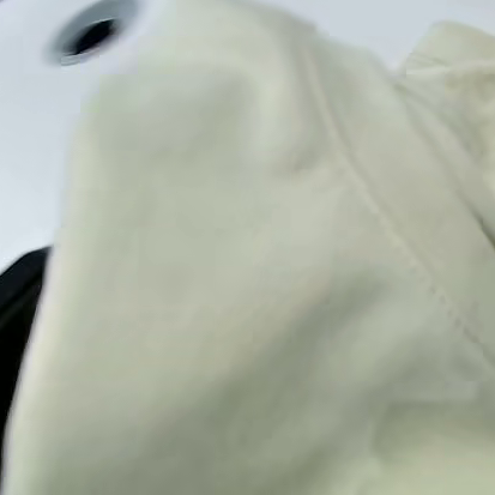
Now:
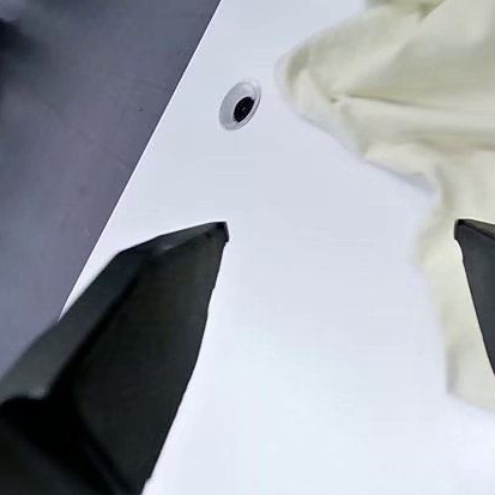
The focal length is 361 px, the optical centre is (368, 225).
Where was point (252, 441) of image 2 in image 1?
out of view
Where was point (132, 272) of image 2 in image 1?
on the gripper
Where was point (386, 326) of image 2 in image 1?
out of view
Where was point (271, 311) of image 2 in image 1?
out of view
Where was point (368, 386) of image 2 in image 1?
out of view
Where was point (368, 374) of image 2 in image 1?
out of view
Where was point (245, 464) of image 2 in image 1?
out of view
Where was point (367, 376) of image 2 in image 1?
out of view
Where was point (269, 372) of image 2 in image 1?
out of view
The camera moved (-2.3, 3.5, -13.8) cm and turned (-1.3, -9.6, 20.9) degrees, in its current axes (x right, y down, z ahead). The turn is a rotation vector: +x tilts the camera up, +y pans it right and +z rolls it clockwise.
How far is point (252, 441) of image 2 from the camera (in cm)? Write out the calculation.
Match in image 1: out of view, so can't triangulate
Depth by eye ≈ 27.7 cm
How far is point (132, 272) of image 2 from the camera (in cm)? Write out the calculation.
Match in image 1: it moves with the camera, so can't triangulate
Depth by eye ≈ 6.5 cm
